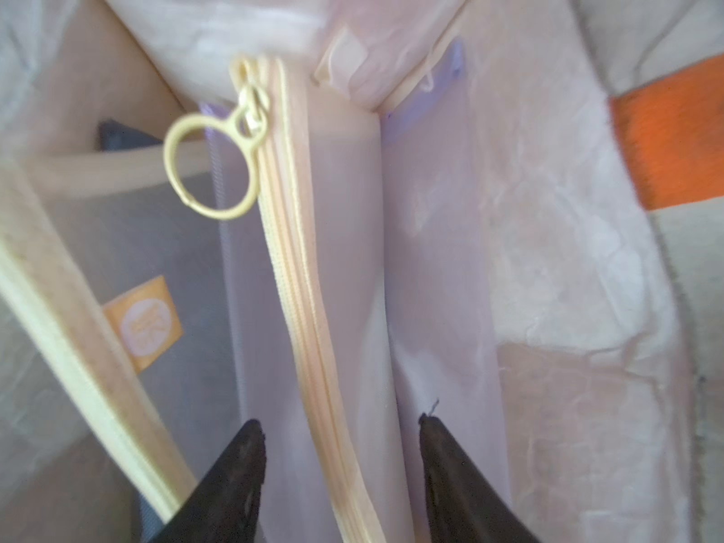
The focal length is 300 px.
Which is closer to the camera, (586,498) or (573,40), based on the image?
(573,40)

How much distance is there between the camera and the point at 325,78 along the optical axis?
0.102 metres

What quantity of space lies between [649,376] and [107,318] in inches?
7.34

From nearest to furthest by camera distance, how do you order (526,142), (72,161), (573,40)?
(72,161), (573,40), (526,142)

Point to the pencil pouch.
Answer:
(334, 281)

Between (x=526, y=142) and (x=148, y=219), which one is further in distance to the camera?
(x=526, y=142)

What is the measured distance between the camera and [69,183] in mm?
66

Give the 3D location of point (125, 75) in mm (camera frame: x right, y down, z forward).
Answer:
(-71, -55, 85)

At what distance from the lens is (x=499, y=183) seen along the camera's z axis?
13.7 centimetres

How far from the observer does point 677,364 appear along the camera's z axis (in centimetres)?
12.3

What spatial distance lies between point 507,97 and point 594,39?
2.7cm

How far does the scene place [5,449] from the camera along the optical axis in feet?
0.296

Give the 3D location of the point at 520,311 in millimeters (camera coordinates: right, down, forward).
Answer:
(81, 19, 164)

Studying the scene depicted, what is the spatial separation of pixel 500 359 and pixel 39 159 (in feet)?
0.661

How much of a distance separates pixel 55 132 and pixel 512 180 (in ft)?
0.501

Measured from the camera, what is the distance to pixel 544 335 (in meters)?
0.160

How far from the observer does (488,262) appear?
160 mm

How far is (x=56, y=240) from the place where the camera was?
0.062 m
